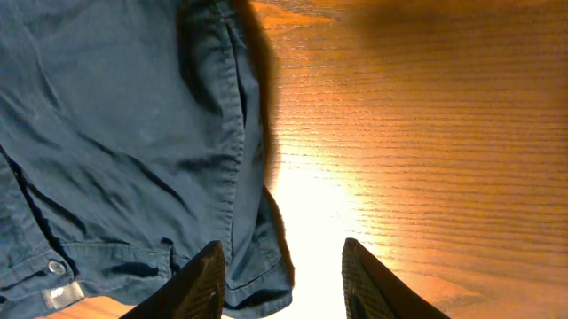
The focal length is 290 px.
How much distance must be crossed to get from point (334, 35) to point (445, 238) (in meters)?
0.152

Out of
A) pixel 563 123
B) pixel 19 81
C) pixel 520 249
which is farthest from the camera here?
pixel 19 81

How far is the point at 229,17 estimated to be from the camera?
181 mm

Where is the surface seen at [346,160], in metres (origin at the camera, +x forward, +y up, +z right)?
(0.192, -0.002, 0.043)

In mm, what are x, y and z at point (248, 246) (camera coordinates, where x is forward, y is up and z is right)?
(210, -65, -24)

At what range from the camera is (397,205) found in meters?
0.193

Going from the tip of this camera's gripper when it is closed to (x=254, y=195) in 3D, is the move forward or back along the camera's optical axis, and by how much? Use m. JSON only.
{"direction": "forward", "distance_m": 0.103}

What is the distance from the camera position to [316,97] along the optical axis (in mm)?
185

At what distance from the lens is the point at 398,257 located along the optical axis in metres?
0.203

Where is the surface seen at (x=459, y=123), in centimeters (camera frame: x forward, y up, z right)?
(17.3, 2.1, 10.8)

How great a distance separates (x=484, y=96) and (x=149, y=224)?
24.7cm

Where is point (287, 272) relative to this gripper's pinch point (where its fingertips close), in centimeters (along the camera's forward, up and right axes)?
(12.8, -5.4, 0.5)

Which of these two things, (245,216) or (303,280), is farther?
(303,280)

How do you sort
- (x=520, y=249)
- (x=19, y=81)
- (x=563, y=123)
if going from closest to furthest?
(x=563, y=123) → (x=520, y=249) → (x=19, y=81)

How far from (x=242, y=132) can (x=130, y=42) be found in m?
0.099

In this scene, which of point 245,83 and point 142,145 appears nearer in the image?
point 245,83

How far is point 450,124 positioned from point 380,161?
47mm

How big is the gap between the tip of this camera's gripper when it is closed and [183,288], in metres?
0.039

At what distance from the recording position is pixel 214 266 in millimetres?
80

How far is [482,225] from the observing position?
186 mm

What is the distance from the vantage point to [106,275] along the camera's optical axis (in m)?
0.244

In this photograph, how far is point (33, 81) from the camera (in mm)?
220

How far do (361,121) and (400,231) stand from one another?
8.1cm

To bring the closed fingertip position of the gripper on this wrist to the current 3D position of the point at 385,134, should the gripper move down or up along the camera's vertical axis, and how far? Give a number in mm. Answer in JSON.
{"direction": "up", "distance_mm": 50}

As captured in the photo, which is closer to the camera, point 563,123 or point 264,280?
point 563,123

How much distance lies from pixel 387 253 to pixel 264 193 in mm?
98

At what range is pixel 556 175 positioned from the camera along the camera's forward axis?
17.0 centimetres
